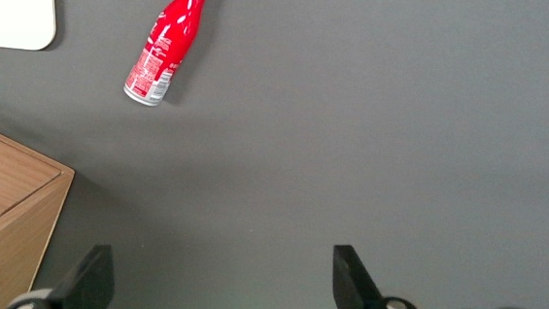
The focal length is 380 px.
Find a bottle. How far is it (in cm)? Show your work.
Location: (174, 31)
Opposite edges: (153, 25), (191, 44)
Apparent size = √((191 - 153)² + (44 - 25)²) = 42 px
Physical size ≈ 5.1 cm
Depth = focal length · physical size / apparent size = 380 · 5.1 / 42 = 46.1 cm
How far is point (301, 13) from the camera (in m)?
0.484
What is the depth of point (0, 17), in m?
0.510
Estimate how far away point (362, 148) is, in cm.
52.7
